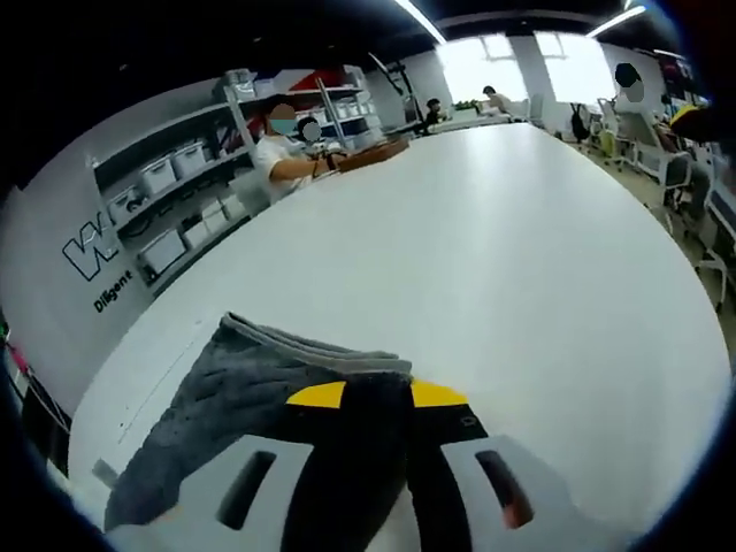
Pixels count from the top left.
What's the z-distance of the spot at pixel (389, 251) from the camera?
about 0.278 meters

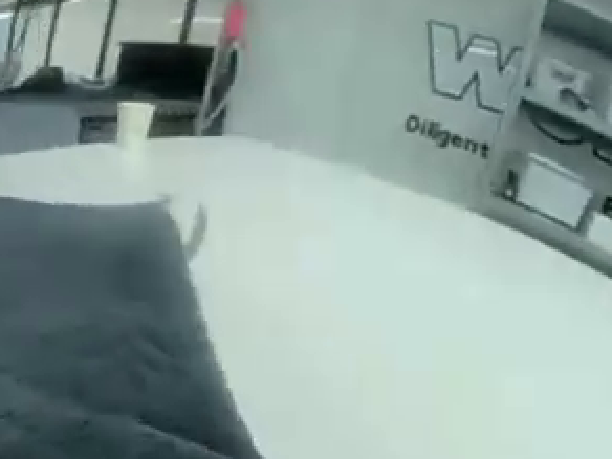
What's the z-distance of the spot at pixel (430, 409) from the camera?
about 0.240 meters

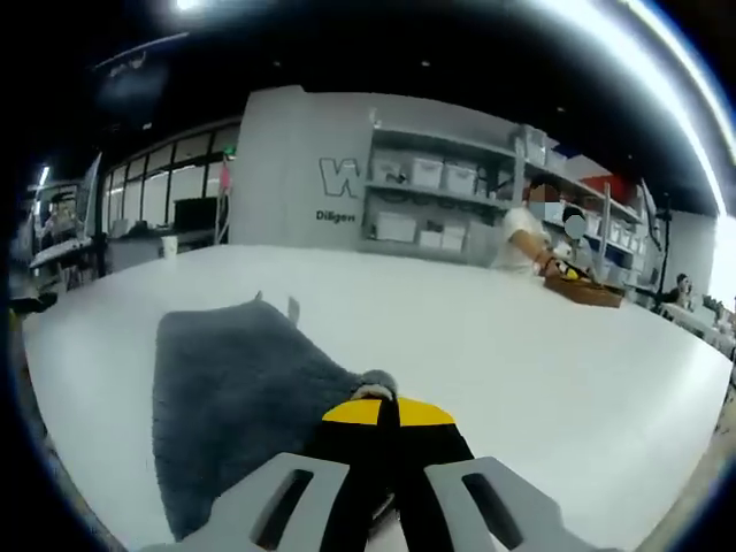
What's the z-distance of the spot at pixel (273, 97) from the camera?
about 2.222 meters

